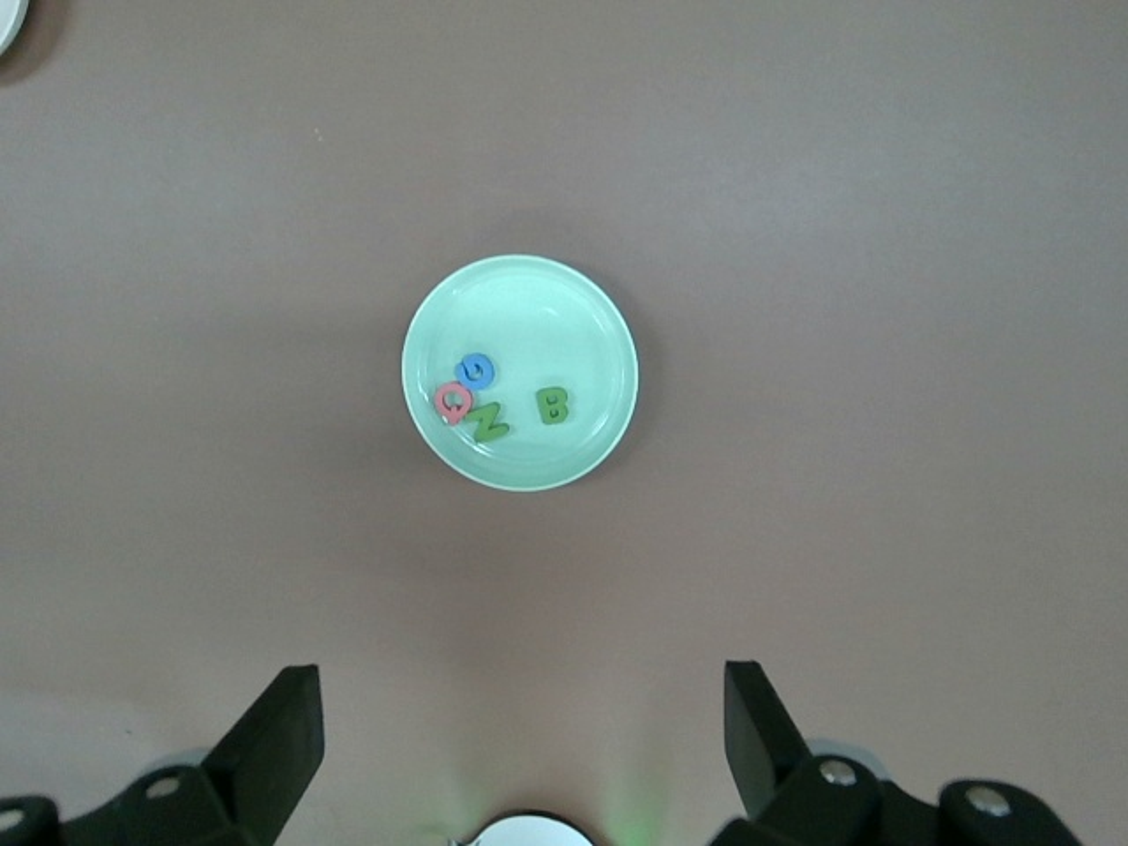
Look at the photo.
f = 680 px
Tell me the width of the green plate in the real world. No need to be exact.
0.20 metres
